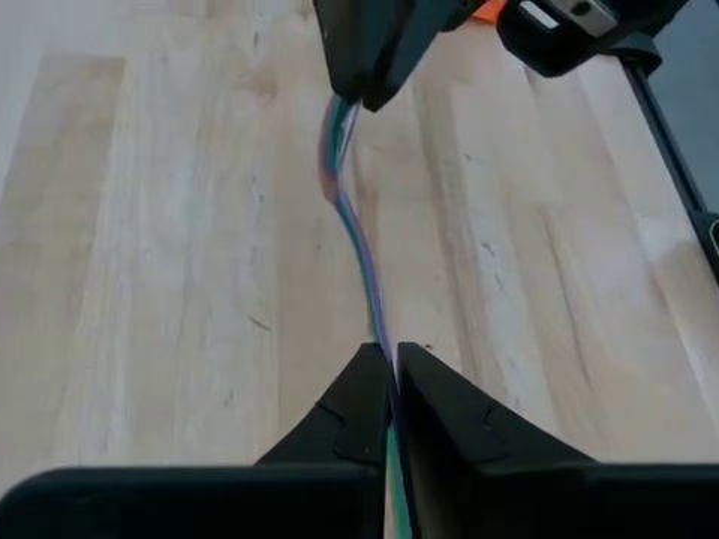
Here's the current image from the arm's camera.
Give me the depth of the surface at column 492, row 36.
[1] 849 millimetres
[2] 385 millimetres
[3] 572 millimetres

2

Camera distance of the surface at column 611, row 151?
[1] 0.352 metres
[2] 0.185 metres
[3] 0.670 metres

1

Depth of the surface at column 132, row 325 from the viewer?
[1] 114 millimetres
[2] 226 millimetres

2

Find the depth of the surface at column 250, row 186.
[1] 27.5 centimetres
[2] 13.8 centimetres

1

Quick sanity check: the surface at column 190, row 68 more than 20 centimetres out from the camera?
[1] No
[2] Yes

2

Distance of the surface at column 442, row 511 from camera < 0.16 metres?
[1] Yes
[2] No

1

